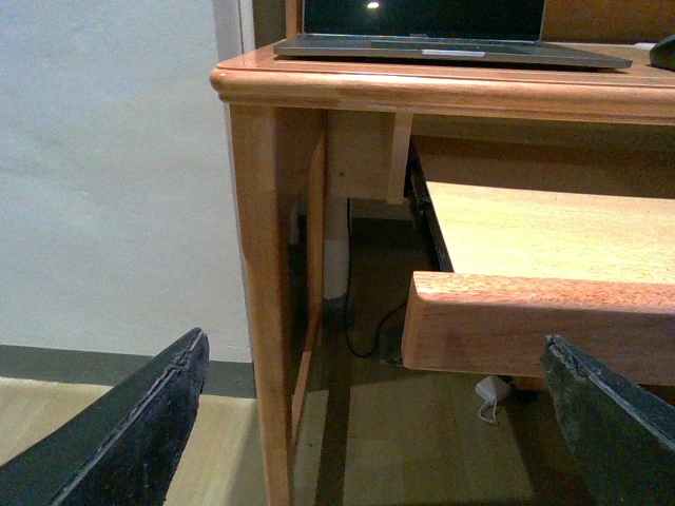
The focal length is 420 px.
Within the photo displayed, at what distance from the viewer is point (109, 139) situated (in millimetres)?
646

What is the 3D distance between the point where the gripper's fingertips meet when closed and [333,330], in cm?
102.2

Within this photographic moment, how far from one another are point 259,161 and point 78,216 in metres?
0.530

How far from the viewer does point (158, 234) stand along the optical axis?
28.79 inches

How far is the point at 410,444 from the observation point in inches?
34.26

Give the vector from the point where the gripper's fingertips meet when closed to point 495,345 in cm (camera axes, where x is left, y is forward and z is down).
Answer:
(-6.4, 9.2, 1.8)

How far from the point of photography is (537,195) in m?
0.329

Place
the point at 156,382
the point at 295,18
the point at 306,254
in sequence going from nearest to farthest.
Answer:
the point at 156,382 → the point at 295,18 → the point at 306,254

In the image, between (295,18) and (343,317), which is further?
(343,317)

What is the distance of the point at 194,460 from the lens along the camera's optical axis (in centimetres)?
82.2

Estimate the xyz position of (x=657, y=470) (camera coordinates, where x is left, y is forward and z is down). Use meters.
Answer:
(-0.054, 0.070, 0.035)

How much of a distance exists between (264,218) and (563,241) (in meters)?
0.241

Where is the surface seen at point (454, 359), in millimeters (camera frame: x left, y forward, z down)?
(-56, 200, 48)

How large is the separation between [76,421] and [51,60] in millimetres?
705

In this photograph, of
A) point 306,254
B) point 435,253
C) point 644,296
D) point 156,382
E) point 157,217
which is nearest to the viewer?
point 156,382

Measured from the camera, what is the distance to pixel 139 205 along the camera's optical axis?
703mm

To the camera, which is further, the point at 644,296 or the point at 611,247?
the point at 611,247

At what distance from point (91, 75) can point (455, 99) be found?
1.802 feet

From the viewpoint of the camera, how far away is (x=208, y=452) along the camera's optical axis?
2.741 ft

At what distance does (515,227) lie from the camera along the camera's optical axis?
0.923ft

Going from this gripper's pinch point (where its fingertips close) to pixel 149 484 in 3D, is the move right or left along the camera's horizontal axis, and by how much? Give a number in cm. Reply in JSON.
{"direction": "left", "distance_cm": 4.3}

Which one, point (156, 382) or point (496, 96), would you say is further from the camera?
point (496, 96)

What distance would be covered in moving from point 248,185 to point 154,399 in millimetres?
306

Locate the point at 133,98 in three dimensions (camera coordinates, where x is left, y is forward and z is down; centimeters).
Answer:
(29.8, 61.2, -23.5)

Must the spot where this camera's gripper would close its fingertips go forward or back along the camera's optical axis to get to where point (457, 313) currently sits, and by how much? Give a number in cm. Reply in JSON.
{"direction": "forward", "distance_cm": 8.5}

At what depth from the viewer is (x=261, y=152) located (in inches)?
13.67

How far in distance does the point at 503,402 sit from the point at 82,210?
95.2 centimetres
